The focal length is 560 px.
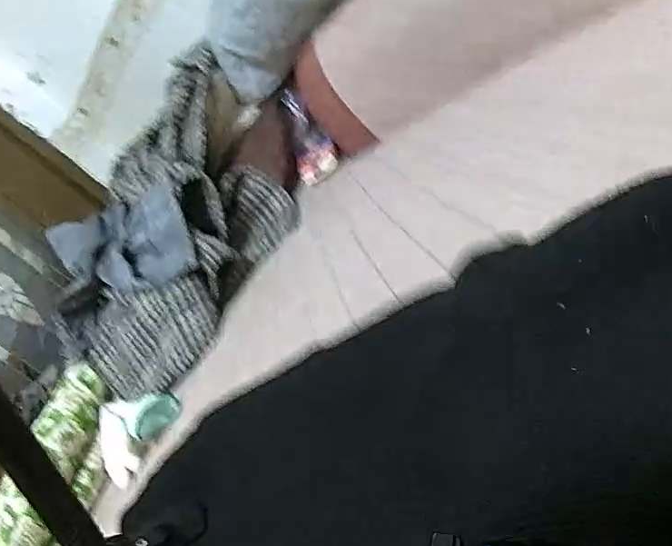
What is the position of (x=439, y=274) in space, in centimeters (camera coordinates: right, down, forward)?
(6.2, 0.1, 33.7)

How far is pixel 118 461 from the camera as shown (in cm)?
57.0

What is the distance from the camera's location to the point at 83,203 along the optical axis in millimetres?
1466

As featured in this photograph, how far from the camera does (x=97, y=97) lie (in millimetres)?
1393

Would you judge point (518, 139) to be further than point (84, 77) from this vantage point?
No

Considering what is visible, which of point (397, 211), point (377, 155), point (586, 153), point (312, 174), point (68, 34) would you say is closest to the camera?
point (586, 153)

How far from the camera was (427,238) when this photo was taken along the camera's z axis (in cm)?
38.8

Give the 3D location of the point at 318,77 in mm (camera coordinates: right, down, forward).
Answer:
(-36, -283, 776)

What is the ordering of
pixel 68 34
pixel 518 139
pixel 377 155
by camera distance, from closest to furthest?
pixel 518 139 < pixel 377 155 < pixel 68 34

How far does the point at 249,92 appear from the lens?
0.844 meters

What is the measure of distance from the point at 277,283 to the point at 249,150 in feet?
1.013

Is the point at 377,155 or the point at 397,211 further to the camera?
the point at 377,155

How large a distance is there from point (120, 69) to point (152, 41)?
15.0 cm

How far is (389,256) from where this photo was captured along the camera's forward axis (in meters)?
0.421

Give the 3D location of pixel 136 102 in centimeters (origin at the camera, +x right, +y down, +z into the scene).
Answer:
(-52.9, -46.1, 135.4)

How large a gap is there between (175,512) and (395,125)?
1.943ft

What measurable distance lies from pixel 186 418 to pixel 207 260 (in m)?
0.211

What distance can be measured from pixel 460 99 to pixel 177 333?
42.2 cm

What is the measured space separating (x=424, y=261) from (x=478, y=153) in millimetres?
120

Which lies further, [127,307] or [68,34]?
[68,34]

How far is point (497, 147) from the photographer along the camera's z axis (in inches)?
16.02

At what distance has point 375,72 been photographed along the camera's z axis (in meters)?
0.705

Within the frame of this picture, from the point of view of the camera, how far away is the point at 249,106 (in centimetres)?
86.0
